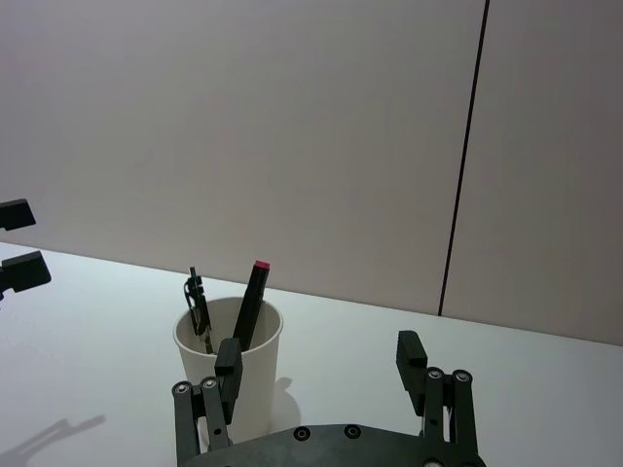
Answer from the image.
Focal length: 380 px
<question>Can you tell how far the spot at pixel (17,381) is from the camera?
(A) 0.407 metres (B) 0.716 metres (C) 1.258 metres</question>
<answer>(A)</answer>
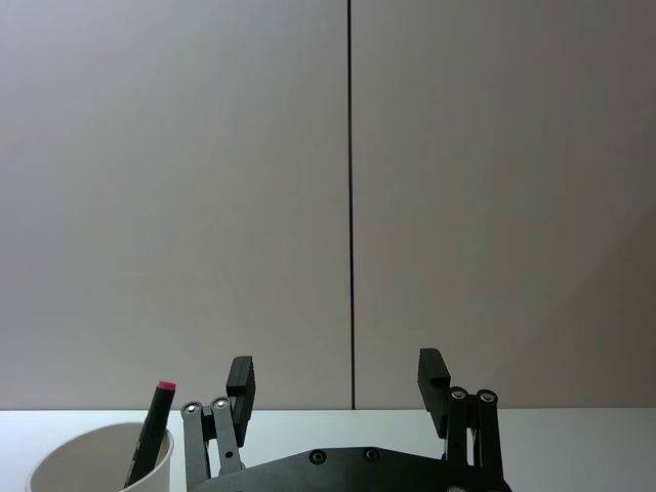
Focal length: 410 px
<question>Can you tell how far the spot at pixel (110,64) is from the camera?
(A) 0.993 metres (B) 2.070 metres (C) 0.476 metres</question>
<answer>(C)</answer>
